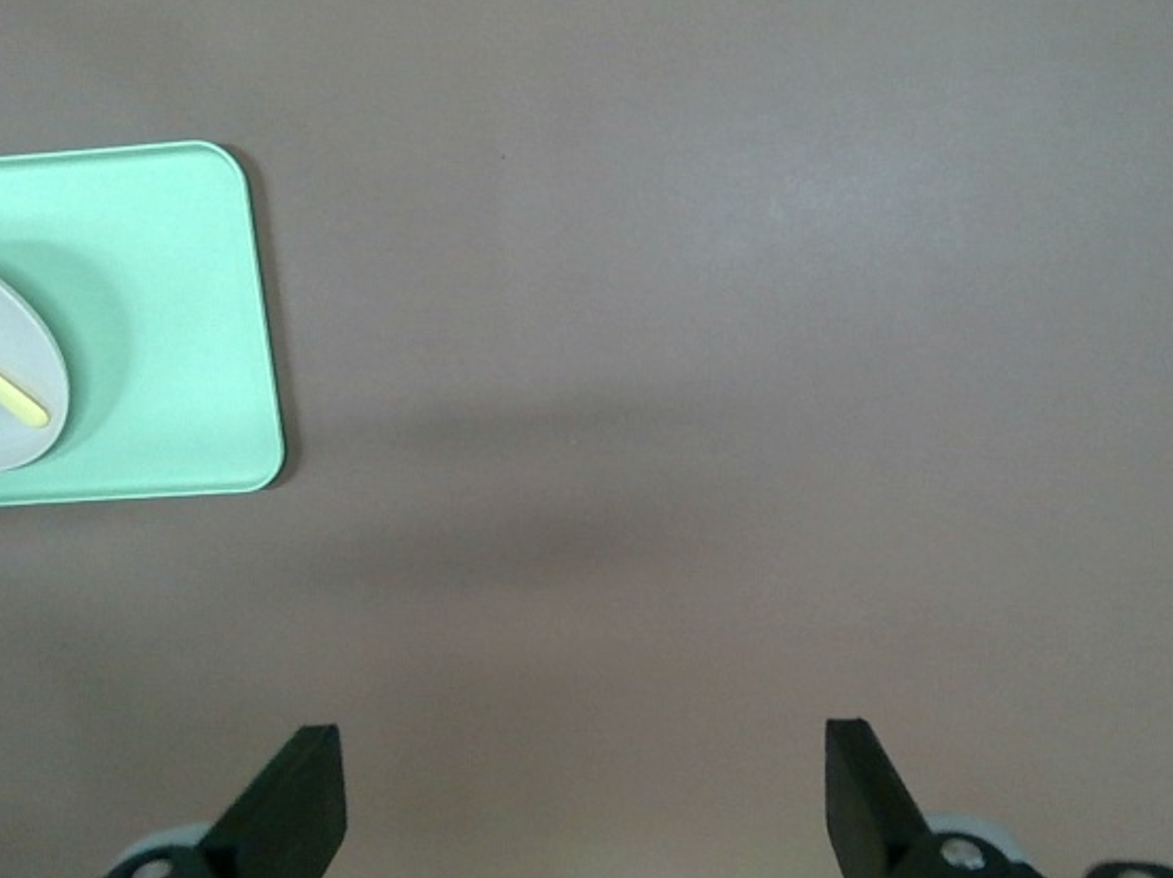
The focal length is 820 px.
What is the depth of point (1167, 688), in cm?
63.8
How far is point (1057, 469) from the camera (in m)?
0.612
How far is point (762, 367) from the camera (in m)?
0.613
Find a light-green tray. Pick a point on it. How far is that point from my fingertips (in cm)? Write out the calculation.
Where the fingertips would meet: pixel (585, 732), depth ≈ 16.4 cm
Light-green tray: pixel (128, 244), depth ≈ 62.2 cm
Ahead = object depth − fingertip depth = 62.2 − 16.4 = 45.8 cm
Right of the fingertips ≈ -38.0 cm
Down from the fingertips ≈ -20.4 cm
Straight-line distance = √(ahead² + right² + down²) = √(45.8² + (-38.0)² + (-20.4)²) = 62.9 cm
